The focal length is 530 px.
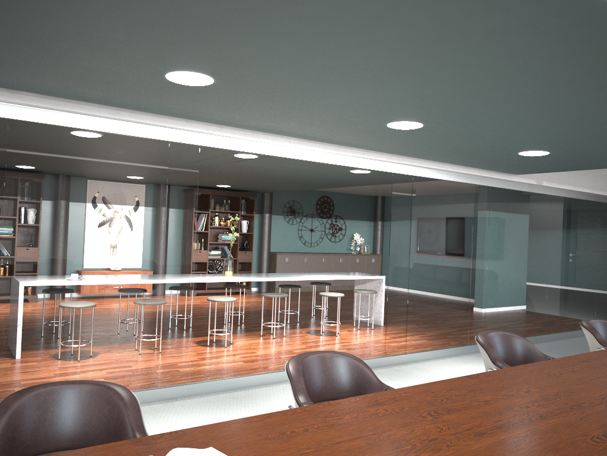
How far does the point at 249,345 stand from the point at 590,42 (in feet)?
15.0

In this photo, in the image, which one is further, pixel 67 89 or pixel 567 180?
pixel 567 180

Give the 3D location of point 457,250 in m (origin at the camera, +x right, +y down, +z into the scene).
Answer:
(1.67, 0.25, 5.69)

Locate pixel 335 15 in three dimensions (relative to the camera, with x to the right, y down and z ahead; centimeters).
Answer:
(11, -75, 187)

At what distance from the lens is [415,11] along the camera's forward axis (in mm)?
1804

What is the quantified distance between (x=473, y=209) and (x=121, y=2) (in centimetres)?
478

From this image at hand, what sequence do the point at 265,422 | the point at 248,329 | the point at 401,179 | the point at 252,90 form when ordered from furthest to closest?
the point at 248,329 → the point at 401,179 → the point at 252,90 → the point at 265,422

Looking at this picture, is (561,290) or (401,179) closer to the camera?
(401,179)

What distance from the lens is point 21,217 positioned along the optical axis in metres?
3.28

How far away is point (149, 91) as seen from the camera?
304 cm

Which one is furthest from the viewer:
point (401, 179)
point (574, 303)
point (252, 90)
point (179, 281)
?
point (574, 303)

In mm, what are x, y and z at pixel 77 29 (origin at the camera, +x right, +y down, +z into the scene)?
(-907, -795, 2114)

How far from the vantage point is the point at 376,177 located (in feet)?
23.1

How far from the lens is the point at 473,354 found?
228 inches

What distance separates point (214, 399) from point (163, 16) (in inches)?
111

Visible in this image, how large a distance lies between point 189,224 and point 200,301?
5373mm

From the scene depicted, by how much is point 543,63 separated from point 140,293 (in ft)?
9.42

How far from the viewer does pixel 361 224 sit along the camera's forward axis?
12.7 m

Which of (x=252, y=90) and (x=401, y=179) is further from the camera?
(x=401, y=179)

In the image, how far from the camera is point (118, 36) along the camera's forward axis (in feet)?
7.11

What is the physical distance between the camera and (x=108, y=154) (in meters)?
3.57

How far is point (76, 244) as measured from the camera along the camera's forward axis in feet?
11.4

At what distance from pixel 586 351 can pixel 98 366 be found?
17.9ft
